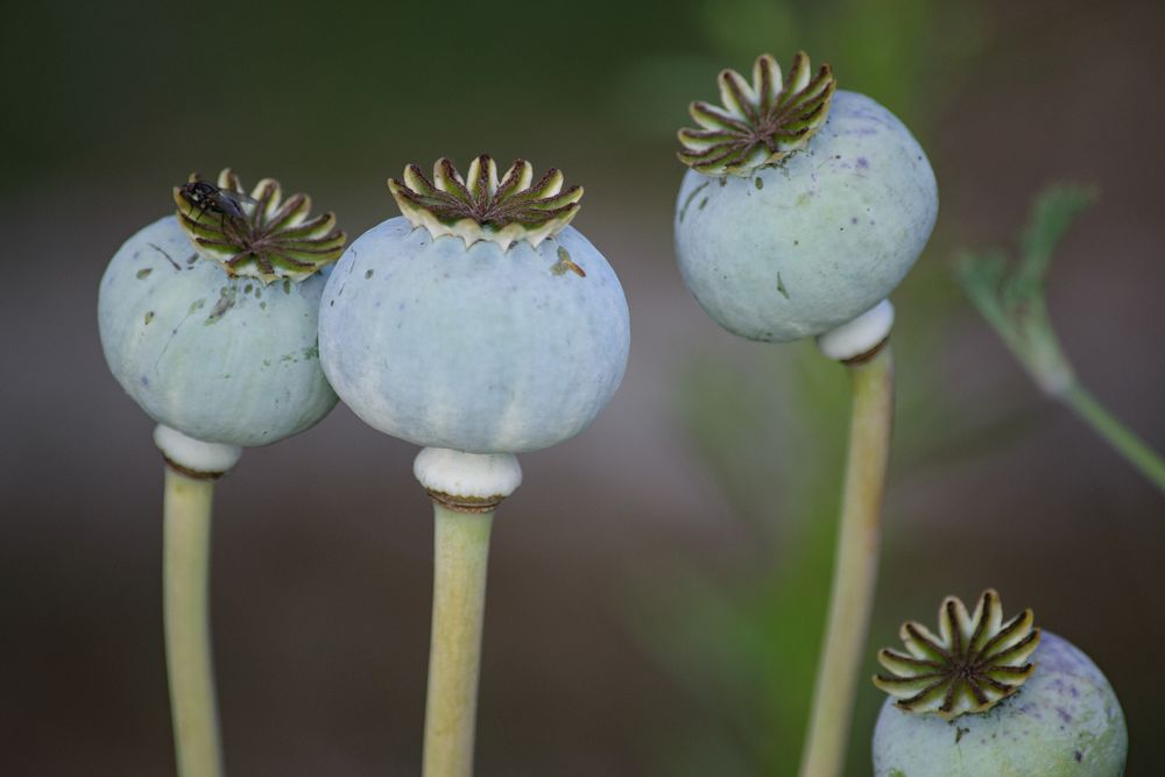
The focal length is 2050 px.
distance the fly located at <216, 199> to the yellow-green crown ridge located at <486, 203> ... 4.0 centimetres
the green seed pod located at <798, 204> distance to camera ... 27.4 centimetres
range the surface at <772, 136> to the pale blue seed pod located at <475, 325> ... 5.3 centimetres
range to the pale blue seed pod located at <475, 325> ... 24.9 centimetres
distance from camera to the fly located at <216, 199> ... 27.1 centimetres
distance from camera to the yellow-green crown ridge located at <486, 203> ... 25.5 centimetres
